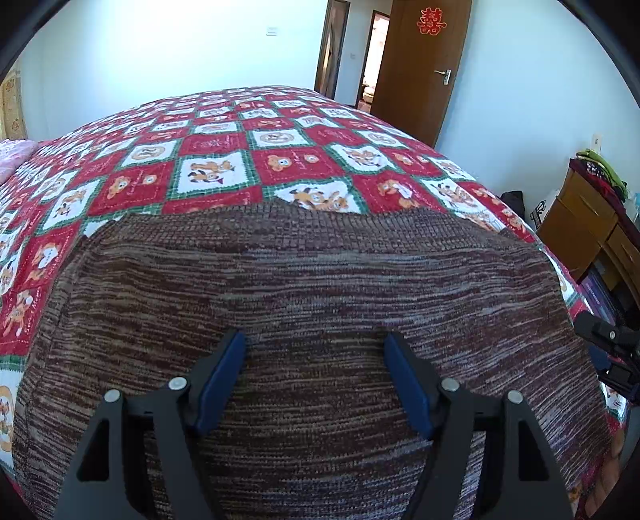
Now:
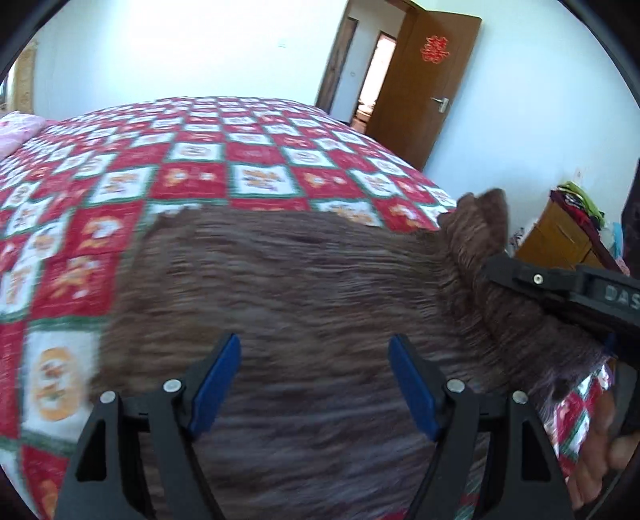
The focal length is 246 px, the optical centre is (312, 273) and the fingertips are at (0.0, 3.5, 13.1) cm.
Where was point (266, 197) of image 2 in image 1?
[209, 192]
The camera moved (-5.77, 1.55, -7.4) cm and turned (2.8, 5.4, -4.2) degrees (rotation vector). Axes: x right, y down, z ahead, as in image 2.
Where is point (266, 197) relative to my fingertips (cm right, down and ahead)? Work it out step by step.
Same point in image 1: (209, 192)
Lens distortion: too large to triangulate
Estimated depth ≈ 27.4 cm
Right of the camera ≈ -5.4 cm
Down from the camera ≈ -8.8 cm
From the fingertips = (right, down, depth) − fingertips = (-5.4, -8.8, 27.4) − (0.0, 3.5, 13.1) = (-5.4, -12.3, 14.3) cm
Is that point where the fingertips would close? no
